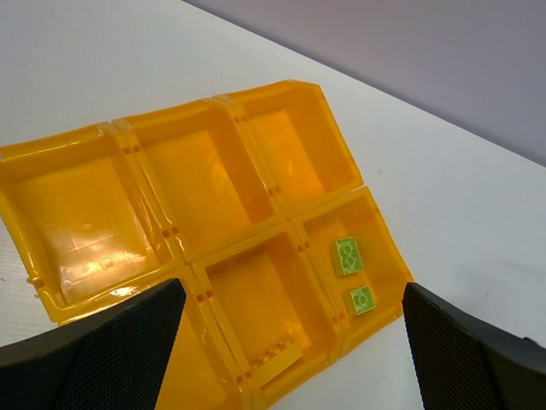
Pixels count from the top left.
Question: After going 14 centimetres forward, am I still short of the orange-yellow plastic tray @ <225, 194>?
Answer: yep

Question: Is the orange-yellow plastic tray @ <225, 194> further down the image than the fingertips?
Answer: nope

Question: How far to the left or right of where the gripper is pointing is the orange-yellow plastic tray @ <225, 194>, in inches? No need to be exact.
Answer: left: 4 inches

